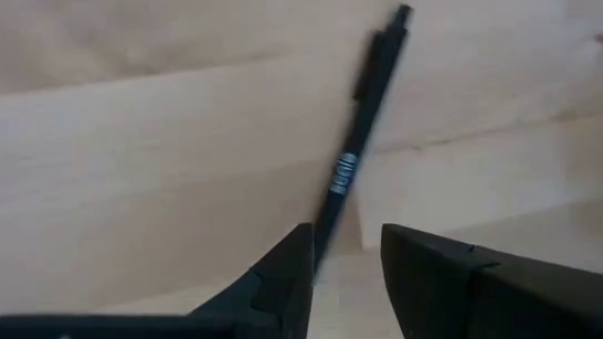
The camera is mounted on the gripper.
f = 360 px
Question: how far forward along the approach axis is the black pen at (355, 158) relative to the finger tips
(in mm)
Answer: 52 mm.

